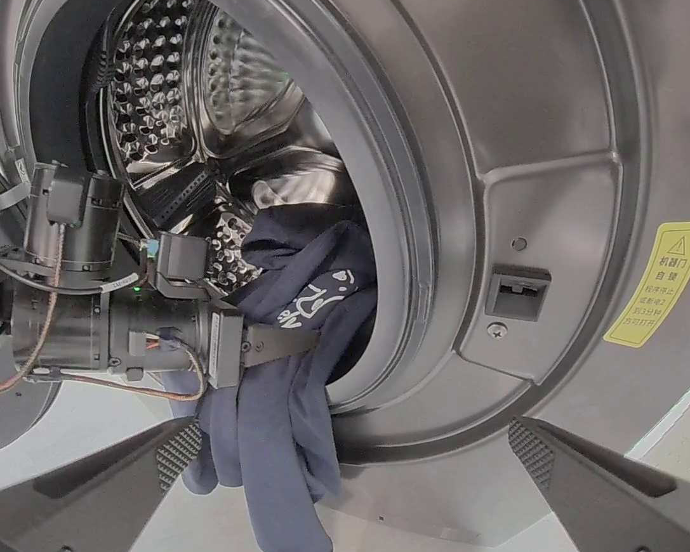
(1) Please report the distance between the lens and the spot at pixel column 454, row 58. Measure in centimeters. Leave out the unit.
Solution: 8.0
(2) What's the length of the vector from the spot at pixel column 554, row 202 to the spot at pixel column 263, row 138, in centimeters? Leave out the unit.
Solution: 42.6
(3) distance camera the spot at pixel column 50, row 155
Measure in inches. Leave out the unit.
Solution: 7.6
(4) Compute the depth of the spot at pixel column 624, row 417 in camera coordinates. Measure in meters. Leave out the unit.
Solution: 0.128
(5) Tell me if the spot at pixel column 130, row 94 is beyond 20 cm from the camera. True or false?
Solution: true
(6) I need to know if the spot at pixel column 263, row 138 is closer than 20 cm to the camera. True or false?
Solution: false
